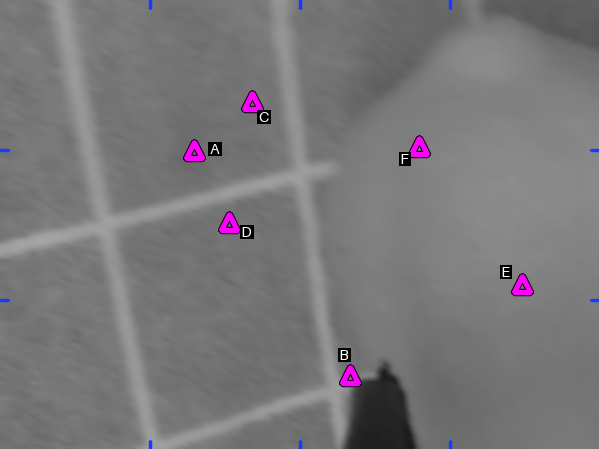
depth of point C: 188 millimetres
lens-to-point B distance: 210 millimetres
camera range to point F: 152 millimetres
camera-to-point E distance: 149 millimetres
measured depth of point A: 186 millimetres
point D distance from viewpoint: 192 millimetres
